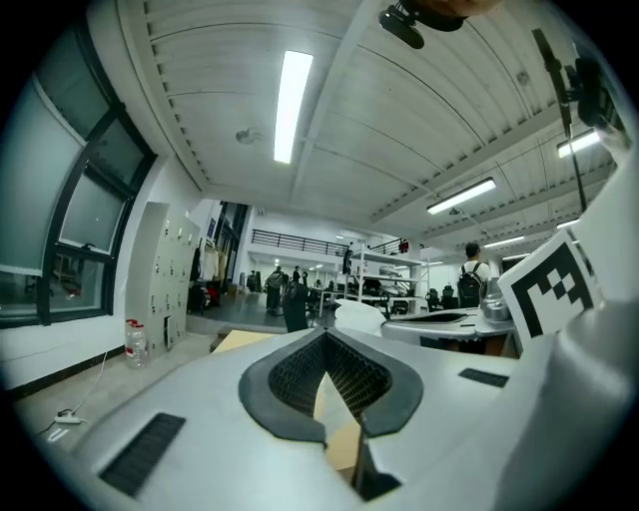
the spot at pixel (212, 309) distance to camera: 2.79 m
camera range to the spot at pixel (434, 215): 2.84 m
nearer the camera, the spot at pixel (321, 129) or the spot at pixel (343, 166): The spot at pixel (321, 129)
